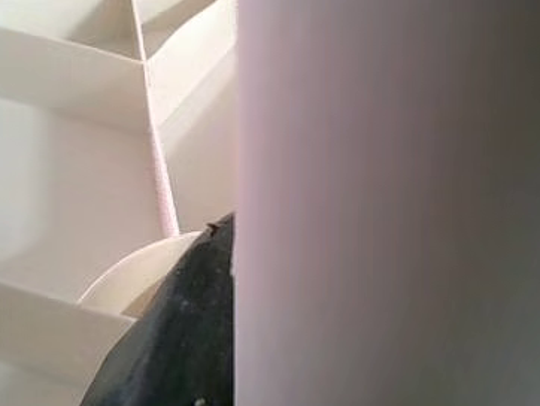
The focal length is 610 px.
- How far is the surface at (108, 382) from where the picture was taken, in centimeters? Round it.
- The surface at (108, 382) has a depth from the camera of 6 cm.
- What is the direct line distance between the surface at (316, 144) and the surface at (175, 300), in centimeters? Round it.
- In the real scene, the surface at (316, 144) and the surface at (175, 300) are separated by 3 cm, point to point.
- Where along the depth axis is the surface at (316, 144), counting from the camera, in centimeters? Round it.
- Along the camera's viewing axis, the surface at (316, 144) is 5 cm out.
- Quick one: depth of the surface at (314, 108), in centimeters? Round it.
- By my estimate, the surface at (314, 108) is 5 cm from the camera.
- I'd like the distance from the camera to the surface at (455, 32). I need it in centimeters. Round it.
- Looking through the camera, the surface at (455, 32) is about 4 cm away.
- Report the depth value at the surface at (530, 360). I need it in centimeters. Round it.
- The estimated depth of the surface at (530, 360) from the camera is 5 cm.
